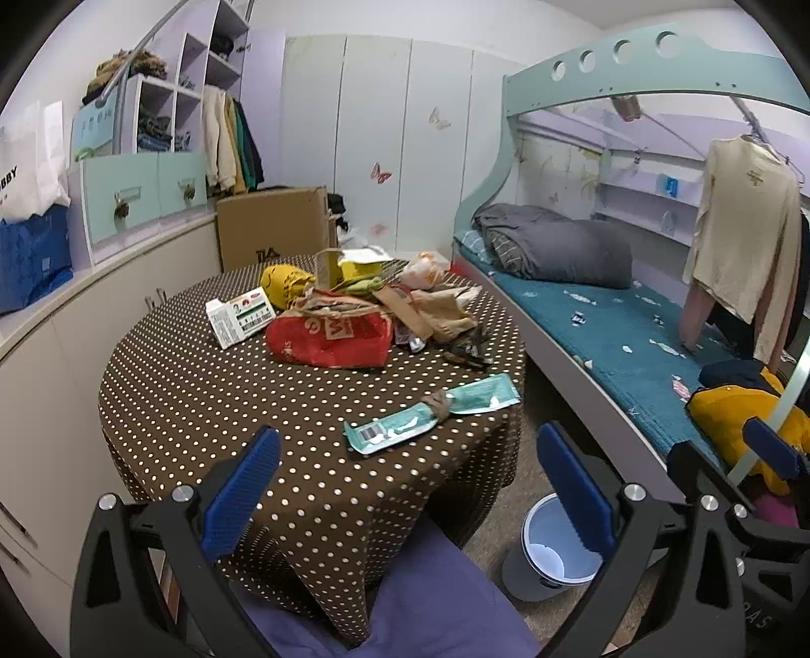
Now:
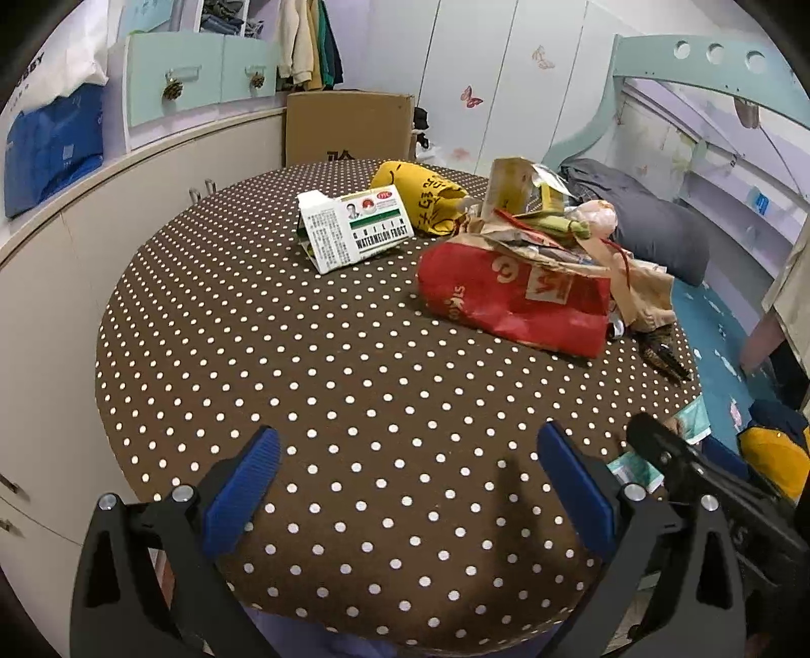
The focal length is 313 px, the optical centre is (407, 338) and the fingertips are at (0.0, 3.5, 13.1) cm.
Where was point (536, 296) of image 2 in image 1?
[333, 337]
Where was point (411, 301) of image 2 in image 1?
[269, 356]
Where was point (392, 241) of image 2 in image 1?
[263, 323]
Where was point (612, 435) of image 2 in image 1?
[387, 410]
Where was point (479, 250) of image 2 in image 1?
[295, 318]
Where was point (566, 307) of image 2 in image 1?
[355, 338]
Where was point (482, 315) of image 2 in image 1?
[304, 355]
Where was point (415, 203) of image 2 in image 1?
[281, 294]
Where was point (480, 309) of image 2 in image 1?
[303, 352]
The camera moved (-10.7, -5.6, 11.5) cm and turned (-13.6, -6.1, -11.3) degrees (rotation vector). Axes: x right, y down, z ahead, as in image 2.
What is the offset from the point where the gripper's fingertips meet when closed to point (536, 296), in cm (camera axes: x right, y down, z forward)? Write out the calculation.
In image 1: (333, 337)
Lens distortion: too large to triangulate
Depth by eye: about 17.1 cm
Right of the camera: about 7.5 cm
Down from the camera: about -2.5 cm
From the fingertips = (right, down, depth) - fingertips = (7.5, -2.5, 17.1) - (0.0, 3.5, 13.1) = (7.5, -6.0, 4.0) cm
Between the fingers? no
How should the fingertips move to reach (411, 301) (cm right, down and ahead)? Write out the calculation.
In image 1: (269, 356)
Lens distortion: too large to triangulate
Depth by eye: about 19.3 cm
Right of the camera = (x - centre x) * depth / focal length = (411 - 407) * 19.3 / 313 = 0.2 cm
Down from the camera = (y - centre y) * depth / focal length = (301 - 338) * 19.3 / 313 = -2.3 cm
From the fingertips = (right, down, depth) - fingertips = (0.2, -2.3, 19.3) - (0.0, 3.5, 13.1) = (0.2, -5.8, 6.2) cm
Between the fingers? no
